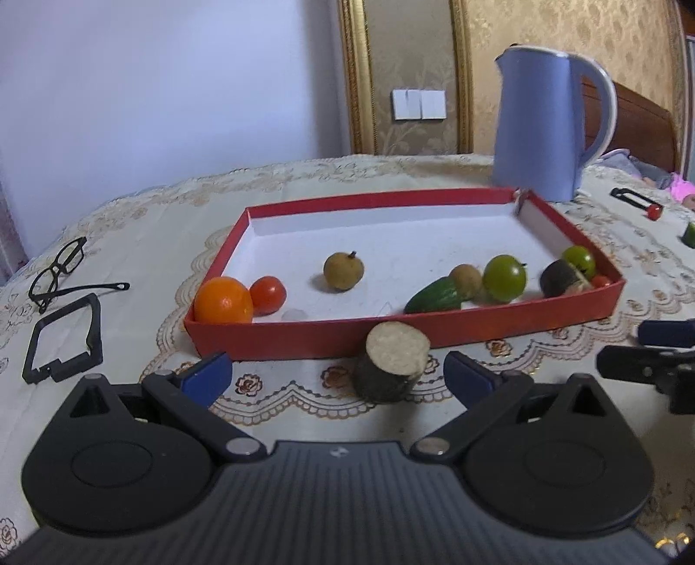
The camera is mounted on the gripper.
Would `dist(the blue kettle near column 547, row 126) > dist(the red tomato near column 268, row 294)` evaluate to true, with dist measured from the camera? yes
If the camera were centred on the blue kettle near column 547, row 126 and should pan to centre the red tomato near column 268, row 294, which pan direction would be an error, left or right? right
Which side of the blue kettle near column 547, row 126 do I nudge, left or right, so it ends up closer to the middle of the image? right
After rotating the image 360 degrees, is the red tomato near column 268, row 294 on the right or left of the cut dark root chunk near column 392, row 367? left
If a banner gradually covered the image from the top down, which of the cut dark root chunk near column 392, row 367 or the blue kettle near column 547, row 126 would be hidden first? the blue kettle
